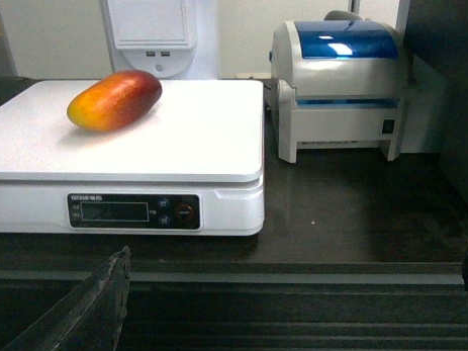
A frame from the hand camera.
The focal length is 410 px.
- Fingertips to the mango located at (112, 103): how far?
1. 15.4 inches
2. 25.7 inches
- 1
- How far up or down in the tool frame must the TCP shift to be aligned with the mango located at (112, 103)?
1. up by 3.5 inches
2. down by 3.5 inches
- 2
